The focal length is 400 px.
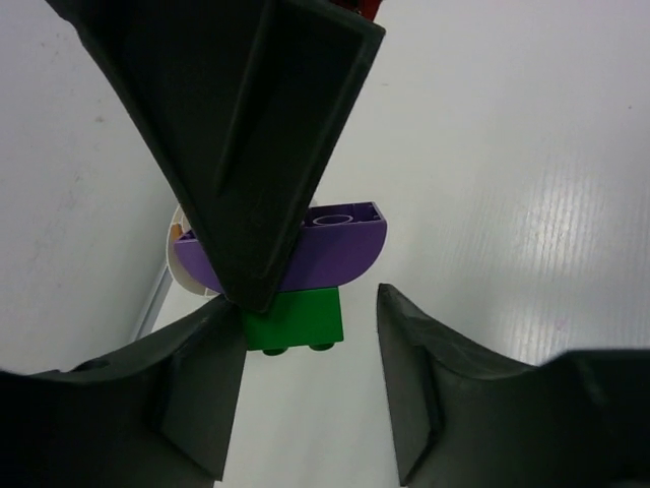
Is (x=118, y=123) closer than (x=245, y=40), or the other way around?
(x=245, y=40)

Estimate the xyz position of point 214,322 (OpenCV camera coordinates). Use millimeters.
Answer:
(-31, 20, 107)

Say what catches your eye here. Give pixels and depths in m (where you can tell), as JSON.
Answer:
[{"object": "smaller green brick", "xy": [295, 324], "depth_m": 0.124}, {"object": "white dish", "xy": [175, 266]}]

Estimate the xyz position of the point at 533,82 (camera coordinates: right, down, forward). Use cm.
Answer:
(20.2, -16.3, 38.6)

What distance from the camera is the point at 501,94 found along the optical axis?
397 millimetres

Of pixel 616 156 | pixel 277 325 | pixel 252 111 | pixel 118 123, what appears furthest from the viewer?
pixel 118 123

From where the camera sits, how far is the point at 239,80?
0.089 metres

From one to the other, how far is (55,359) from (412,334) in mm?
534

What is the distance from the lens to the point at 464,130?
1.312ft

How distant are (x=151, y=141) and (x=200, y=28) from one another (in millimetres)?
28

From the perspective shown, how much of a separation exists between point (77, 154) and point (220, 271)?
0.462 metres

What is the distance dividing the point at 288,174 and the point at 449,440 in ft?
0.222

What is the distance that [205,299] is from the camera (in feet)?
1.564

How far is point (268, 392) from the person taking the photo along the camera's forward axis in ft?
1.282

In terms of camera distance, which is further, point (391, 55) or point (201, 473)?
point (391, 55)

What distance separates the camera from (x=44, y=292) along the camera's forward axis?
459mm

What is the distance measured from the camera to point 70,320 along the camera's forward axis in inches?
19.22

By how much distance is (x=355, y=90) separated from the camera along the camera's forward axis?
3.42 inches
